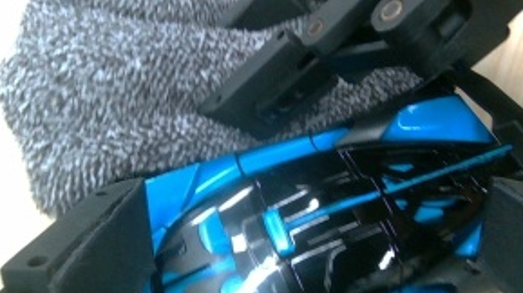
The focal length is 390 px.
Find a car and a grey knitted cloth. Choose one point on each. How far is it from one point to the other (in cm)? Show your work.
Car: pixel (315, 228), depth ~ 9.4 cm
Grey knitted cloth: pixel (123, 56), depth ~ 11.5 cm
Difference in the image plane ~ 7.2 cm
Depth difference = 11.5 - 9.4 = 2.1 cm
Distance = sqrt(difference in the image plane**2 + depth difference**2) = sqrt(7.2**2 + 2.1**2) = 7.5 cm
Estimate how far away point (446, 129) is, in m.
0.122
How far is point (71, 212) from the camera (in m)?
0.074
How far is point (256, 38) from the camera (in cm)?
13.0
